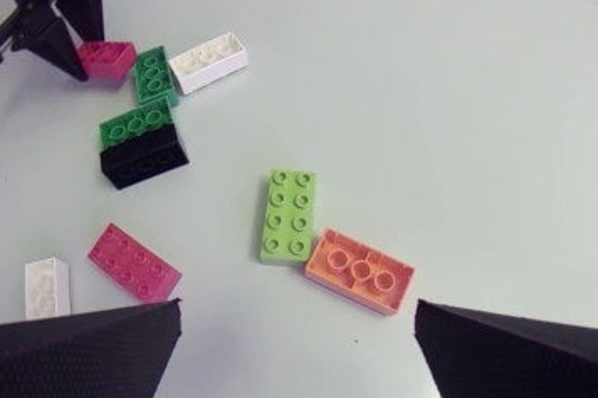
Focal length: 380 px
Which direction must the white plastic duplo brick at <204, 64> be moved, horizontally, to be centred in the photograph? right
What is the camera-frame offset (left/right, up/down, forward/back) of the white plastic duplo brick at <204, 64> relative to the green brick at <289, 204>? I need it in cm. left 7.7 centimetres, then up 12.3 centimetres, then forward 5.7 centimetres
Please say whether the green brick at <289, 204> is narrow enough for gripper fingers that open to 1 centimetre. no
